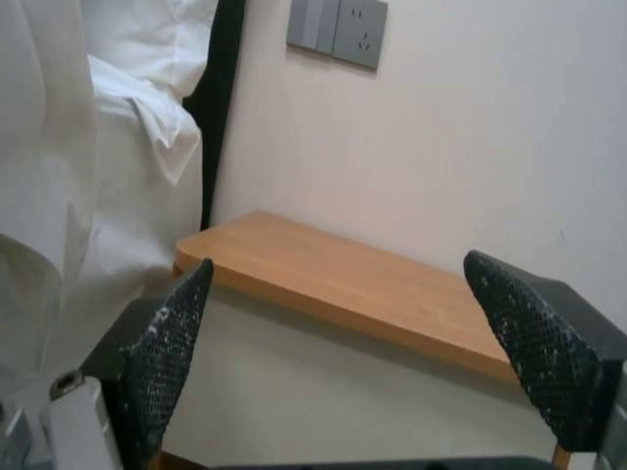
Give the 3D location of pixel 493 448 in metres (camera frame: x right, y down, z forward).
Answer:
(0.174, 0.152, 0.308)

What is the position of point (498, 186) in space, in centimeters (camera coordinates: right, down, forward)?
(33.9, -7.4, 58.4)

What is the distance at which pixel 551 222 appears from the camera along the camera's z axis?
0.586 metres

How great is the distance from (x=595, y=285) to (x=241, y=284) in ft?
2.198

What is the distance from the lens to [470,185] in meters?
0.587

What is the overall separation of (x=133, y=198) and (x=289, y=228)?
0.801 feet

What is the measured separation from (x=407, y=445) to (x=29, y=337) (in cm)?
30.2

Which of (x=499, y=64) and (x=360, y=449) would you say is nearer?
(x=360, y=449)

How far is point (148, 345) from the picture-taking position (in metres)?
0.082

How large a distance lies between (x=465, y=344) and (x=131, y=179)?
1.164 feet

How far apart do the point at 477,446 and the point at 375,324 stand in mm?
140

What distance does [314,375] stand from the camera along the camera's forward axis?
1.013ft

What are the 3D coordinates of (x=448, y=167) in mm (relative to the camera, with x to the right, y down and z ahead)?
(247, -100, 586)

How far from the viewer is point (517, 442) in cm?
30.4

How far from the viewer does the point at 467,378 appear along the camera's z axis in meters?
0.300

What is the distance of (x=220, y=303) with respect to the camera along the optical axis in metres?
0.306

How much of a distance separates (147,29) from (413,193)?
18.17 inches

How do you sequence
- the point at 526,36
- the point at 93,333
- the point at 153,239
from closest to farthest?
the point at 93,333 → the point at 153,239 → the point at 526,36

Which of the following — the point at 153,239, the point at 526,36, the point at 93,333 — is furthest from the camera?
the point at 526,36

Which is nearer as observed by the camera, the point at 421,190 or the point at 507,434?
the point at 507,434

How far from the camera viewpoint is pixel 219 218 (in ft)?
2.050

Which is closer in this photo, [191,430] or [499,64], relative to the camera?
[191,430]

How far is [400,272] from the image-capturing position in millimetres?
479
